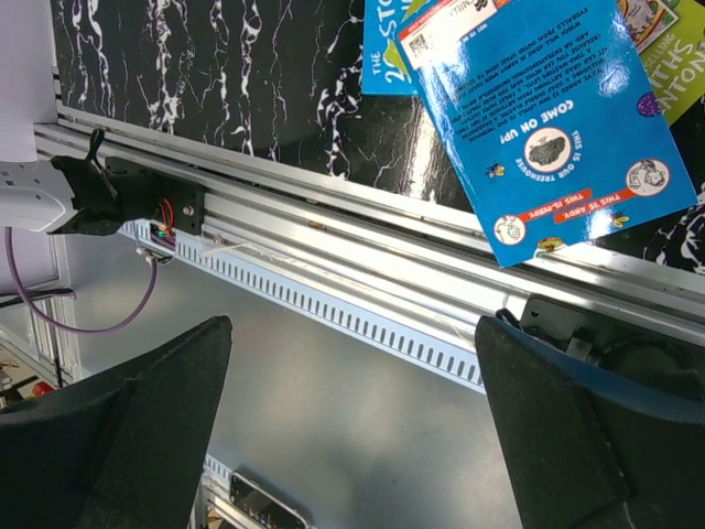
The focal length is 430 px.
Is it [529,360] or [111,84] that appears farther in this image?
[111,84]

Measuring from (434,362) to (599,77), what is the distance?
11.56 inches

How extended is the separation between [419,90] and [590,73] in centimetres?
11.4

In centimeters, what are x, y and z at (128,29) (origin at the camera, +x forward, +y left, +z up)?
(54.8, 29.4, 30.8)

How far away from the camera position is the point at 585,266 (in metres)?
0.360

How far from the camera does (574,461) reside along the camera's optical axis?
0.269ft

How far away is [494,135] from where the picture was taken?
0.304m

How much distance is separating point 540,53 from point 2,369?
1427mm

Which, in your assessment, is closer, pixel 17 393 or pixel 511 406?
pixel 511 406

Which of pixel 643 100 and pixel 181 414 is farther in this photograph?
pixel 643 100

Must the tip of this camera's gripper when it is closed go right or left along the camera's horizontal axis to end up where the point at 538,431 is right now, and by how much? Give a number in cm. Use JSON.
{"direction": "right", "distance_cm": 4.3}

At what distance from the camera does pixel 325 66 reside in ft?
1.394

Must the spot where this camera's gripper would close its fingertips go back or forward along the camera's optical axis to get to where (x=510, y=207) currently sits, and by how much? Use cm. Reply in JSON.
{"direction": "forward", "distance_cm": 16.7}

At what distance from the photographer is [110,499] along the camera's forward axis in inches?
3.06

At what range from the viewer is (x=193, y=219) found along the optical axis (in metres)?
0.569

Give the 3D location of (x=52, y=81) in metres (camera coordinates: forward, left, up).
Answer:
(0.716, 0.512, 0.316)

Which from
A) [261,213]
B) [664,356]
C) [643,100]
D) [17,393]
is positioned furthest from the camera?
[17,393]

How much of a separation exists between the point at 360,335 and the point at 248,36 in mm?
348

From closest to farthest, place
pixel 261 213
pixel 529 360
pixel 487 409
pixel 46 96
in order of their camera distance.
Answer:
pixel 529 360, pixel 487 409, pixel 261 213, pixel 46 96

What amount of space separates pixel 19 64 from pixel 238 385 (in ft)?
2.008

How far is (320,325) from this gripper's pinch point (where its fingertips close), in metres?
0.373

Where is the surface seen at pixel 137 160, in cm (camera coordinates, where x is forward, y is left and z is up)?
(60.9, 31.3, 15.5)

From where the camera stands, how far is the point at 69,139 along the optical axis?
26.82 inches

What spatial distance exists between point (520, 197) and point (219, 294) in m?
0.427

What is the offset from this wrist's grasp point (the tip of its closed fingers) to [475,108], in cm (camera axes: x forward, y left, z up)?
(15.5, -8.6, 13.3)

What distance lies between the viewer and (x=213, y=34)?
1.584 ft

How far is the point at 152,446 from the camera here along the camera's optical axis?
9.3cm
